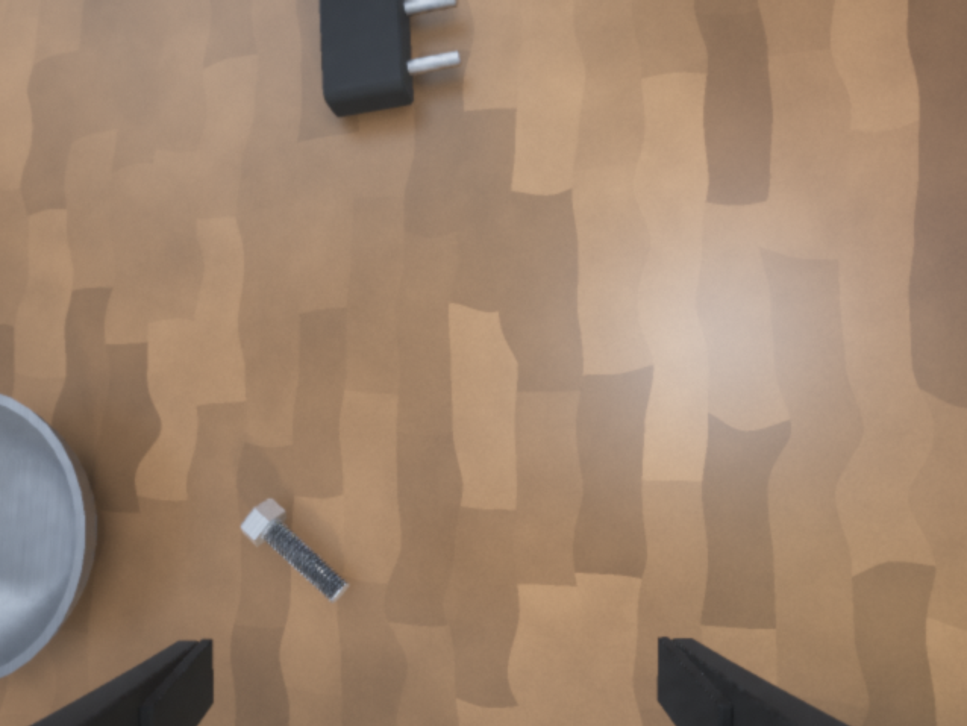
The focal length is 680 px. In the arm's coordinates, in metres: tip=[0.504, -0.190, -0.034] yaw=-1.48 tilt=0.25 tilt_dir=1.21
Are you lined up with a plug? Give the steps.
Plug: pixel (373, 53)
Where the gripper would land: (484, 601)
Error right in the picture ≈ -0.029 m
Error up in the picture ≈ 0.162 m
Picture right, in the arm's axes = (cos(yaw), sin(yaw)) = (cos(-1.48), sin(-1.48)) = (0.091, -0.996)
Picture up, in the arm's axes = (-sin(yaw), cos(yaw)) = (0.996, 0.091)
Move = error right × picture right + error up × picture up = -0.029 × (0.091, -0.996) + 0.162 × (0.996, 0.091) = (0.159, 0.044) m
New position = tip + move = (0.504, -0.190) + (0.159, 0.044) = (0.663, -0.146) m
Distance to move = √(0.159² + 0.044²) = 0.165 m
Lined up (within 0.02 m)? 0.165 ≥ 0.02, so no
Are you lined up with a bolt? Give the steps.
Bolt: pixel (291, 547)
Where the gripper would land: (484, 601)
Error right in the picture ≈ -0.057 m
Error up in the picture ≈ 0.015 m
Picture right, in the arm's axes = (cos(yaw), sin(yaw)) = (cos(-1.48), sin(-1.48)) = (0.091, -0.996)
Picture up, in the arm's axes = (-sin(yaw), cos(yaw)) = (0.996, 0.091)
Move = error right × picture right + error up × picture up = -0.057 × (0.091, -0.996) + 0.015 × (0.996, 0.091) = (0.010, 0.058) m
New position = tip + move = (0.504, -0.190) + (0.010, 0.058) = (0.514, -0.132) m
Distance to move = √(0.010² + 0.058²) = 0.059 m
Lined up (within 0.02 m)? 0.059 ≥ 0.02, so no
